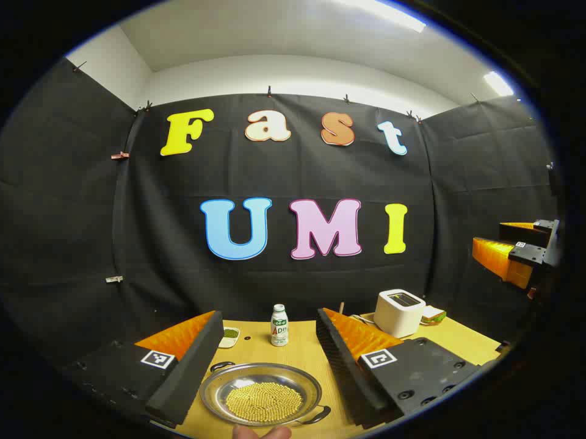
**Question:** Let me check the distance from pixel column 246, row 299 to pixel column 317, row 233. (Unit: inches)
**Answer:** approx. 19.5 inches

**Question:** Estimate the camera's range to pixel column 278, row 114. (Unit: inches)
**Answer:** approx. 37.2 inches

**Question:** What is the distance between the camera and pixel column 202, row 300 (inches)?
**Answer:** approx. 32.0 inches

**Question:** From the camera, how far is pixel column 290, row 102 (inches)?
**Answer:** approx. 37.7 inches

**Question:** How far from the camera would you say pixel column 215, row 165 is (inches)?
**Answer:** approx. 34.4 inches

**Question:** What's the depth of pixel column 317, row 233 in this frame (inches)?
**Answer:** approx. 36.0 inches

